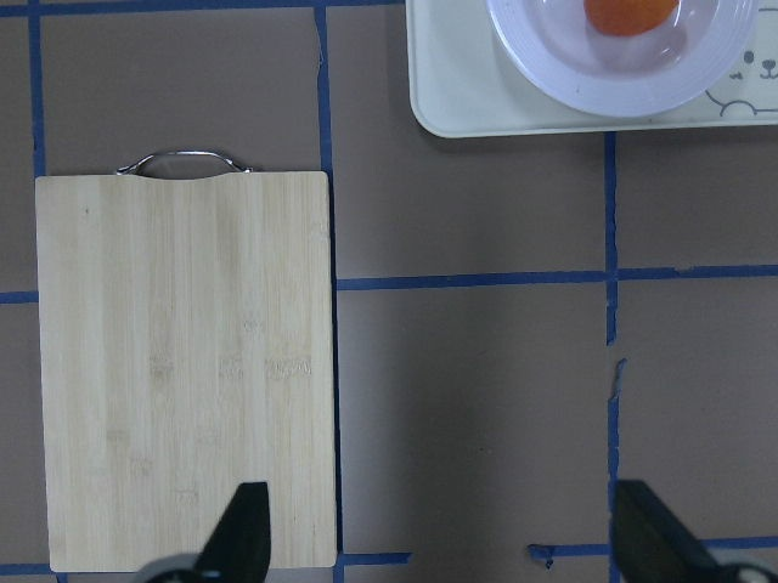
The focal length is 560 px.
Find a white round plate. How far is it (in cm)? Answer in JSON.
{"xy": [647, 73], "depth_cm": 47.7}
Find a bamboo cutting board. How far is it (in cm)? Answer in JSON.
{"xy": [185, 288], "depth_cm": 47.0}
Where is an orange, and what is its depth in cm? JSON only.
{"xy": [609, 23], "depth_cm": 45.2}
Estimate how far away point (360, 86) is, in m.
0.477
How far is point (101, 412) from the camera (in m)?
0.473
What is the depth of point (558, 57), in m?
0.476
